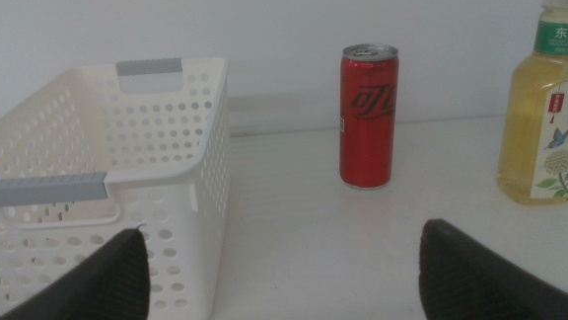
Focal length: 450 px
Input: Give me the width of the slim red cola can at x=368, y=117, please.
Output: 54 mm.
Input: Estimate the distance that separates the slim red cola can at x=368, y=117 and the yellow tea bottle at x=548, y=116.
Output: 155 mm.
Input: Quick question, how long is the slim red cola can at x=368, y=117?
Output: 153 mm.
